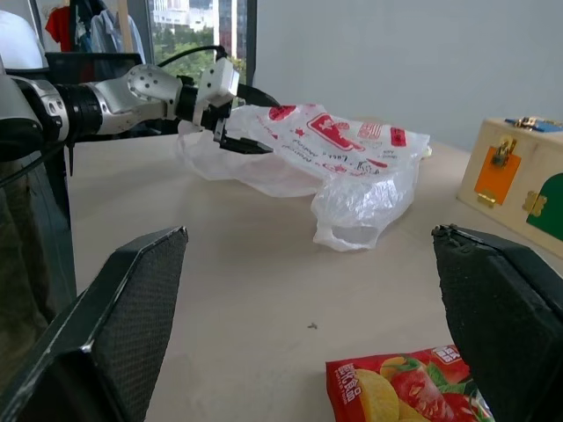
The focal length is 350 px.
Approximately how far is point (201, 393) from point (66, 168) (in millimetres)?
376

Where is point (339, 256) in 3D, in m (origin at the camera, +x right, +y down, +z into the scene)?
(0.064, 0.047, 0.359)

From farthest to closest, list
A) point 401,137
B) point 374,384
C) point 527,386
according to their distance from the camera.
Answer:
point 401,137, point 374,384, point 527,386

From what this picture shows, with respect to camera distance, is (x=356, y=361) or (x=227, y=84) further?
(x=227, y=84)

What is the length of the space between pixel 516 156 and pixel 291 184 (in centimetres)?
27.3

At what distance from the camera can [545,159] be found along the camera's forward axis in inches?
15.15

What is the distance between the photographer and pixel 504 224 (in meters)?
0.430

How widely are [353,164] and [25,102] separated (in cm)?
36.5

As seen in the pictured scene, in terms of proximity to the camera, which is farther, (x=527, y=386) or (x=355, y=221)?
(x=355, y=221)

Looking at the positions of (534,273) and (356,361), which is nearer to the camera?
(534,273)

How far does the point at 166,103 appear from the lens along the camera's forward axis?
428 millimetres

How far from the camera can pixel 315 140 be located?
0.480 m

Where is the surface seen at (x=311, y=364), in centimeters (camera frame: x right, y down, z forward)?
(2.4, 10.5, 23.7)

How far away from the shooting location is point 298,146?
1.501 feet

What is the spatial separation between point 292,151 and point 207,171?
127 millimetres

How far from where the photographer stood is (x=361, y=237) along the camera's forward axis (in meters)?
0.356

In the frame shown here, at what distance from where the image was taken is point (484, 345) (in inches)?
2.89

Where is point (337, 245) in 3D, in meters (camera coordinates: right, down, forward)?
(0.061, 0.035, 0.353)

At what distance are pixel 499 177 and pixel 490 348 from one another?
43.7cm

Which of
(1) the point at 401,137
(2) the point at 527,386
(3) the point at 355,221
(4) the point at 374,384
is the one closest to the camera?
(2) the point at 527,386

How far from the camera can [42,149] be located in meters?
0.362

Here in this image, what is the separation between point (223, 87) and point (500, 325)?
377 mm

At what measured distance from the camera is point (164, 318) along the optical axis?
8.0cm
